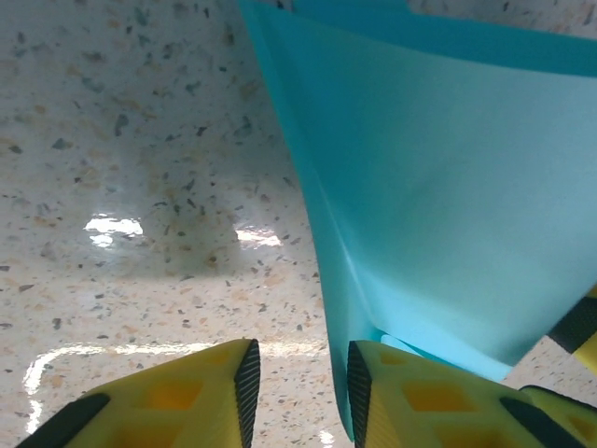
How far does the spot at pixel column 5, row 119 lie from the point of view of this shot? [metres] Round it. Digits only.
=> 0.07
Estimate how far from the lens the spot at pixel column 6, row 312 is. [metres] Round it. Digits only.
=> 0.10
How far away does the spot at pixel column 161, row 56 sit from the point where this was shot? [metres] Round it. Digits only.
=> 0.08
From the spot at pixel column 257, row 377, how far is the spot at pixel column 5, row 119? [metres] Round it. Digits only.
=> 0.08
how far away is the spot at pixel column 421, row 320 from the camera in this shot
[metres] Round it. Digits only.
=> 0.13
